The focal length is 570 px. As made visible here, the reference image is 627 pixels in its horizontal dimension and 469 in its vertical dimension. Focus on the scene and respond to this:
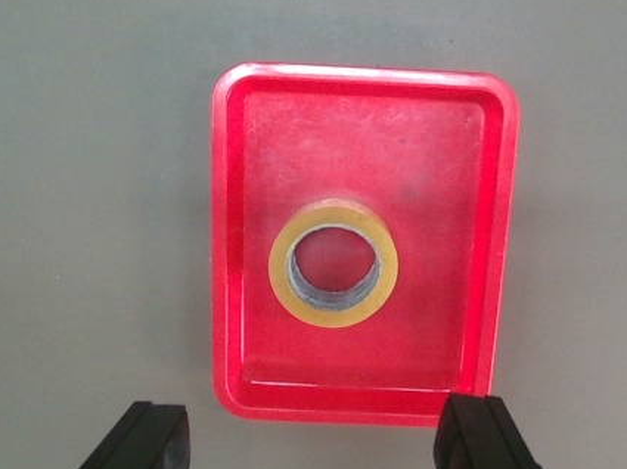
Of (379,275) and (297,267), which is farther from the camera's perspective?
(297,267)

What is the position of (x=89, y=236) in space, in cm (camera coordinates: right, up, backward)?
(-21.5, -0.2, -56.4)

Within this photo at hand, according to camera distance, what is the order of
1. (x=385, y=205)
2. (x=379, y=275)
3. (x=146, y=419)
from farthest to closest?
(x=385, y=205)
(x=379, y=275)
(x=146, y=419)

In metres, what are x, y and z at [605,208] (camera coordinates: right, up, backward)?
(0.277, 0.024, -0.521)

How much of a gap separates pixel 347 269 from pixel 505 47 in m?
0.25

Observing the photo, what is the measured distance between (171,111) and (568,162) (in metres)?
0.37

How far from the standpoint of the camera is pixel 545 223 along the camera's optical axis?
0.53 meters

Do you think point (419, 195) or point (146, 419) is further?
point (419, 195)

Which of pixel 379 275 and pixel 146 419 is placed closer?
pixel 146 419

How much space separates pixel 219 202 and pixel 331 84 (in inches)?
5.69

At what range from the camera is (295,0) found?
0.50m

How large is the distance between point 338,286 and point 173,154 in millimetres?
200

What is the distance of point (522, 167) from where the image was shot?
0.52 meters

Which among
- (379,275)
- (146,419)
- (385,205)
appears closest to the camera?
(146,419)

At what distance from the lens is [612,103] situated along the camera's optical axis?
1.642ft

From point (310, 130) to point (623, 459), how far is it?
18.51 inches

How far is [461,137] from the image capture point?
0.52m

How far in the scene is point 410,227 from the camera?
538mm

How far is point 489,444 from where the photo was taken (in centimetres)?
15.1

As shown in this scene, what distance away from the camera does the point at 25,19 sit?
0.52 metres

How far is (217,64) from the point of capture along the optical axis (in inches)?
20.46

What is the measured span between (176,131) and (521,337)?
387 mm

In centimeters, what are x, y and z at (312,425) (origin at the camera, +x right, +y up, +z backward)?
(-0.1, -19.7, -59.2)
